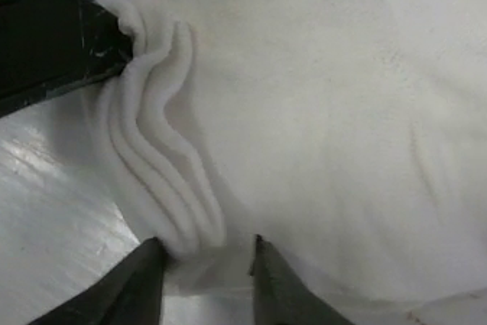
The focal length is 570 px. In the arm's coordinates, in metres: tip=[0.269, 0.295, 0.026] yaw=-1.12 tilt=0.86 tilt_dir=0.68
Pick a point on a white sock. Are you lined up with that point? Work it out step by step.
White sock: at (380, 90)
Going straight down, the gripper lands at: (218, 249)
Error right in the image ≈ 0.044 m
Error up in the image ≈ 0.043 m
Image right, in the arm's axes = (cos(yaw), sin(yaw)) = (cos(-1.12), sin(-1.12)) = (0.436, -0.900)
Image up, in the arm's axes = (-sin(yaw), cos(yaw)) = (0.900, 0.436)
Move = error right * image right + error up * image up = 0.044 * (0.436, -0.900) + 0.043 * (0.900, 0.436) = (0.058, -0.021) m
Goal = tip + move = (0.269, 0.295) + (0.058, -0.021) = (0.327, 0.274) m
Length of the move = sqrt(0.058^2 + (-0.021)^2) = 0.062 m
Lined up (within 0.02 m)? 0.062 >= 0.02, so no
